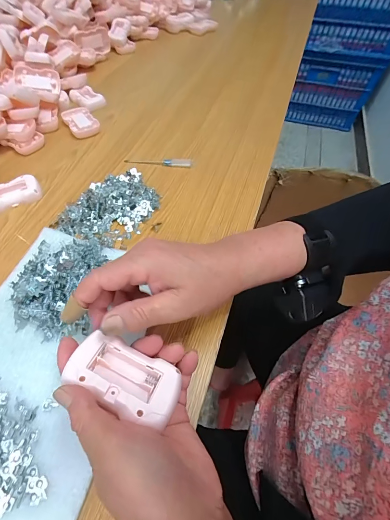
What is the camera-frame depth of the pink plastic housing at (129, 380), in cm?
21.3
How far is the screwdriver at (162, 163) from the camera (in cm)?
48.3
